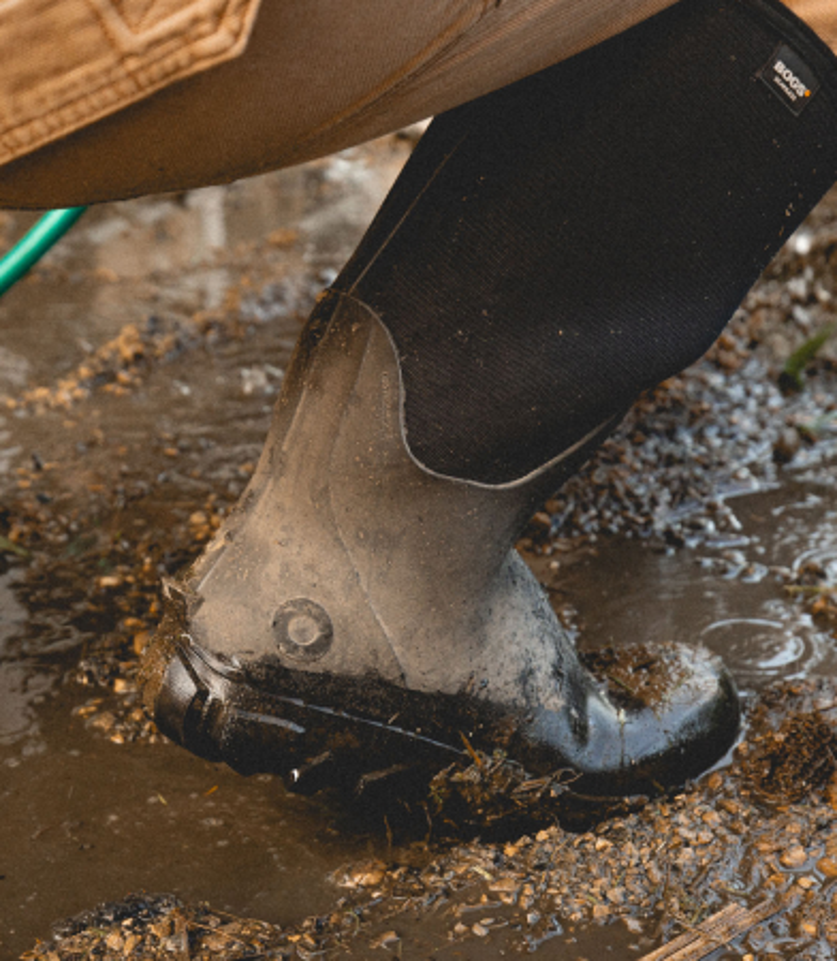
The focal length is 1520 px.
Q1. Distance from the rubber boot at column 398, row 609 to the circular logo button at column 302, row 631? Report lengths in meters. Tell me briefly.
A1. Just about 0.051 m.

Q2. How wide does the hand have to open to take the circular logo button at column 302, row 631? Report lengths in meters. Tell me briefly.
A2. Something like 0.033 m.

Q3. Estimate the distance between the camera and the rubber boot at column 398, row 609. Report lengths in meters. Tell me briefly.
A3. 0.793 m or so.

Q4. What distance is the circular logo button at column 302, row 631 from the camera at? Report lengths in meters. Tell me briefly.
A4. Around 0.782 m.

